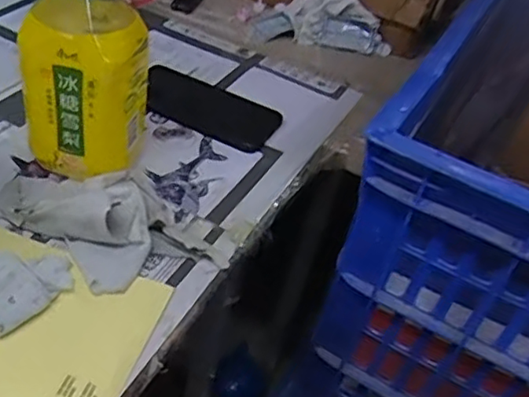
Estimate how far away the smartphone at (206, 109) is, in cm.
66.9
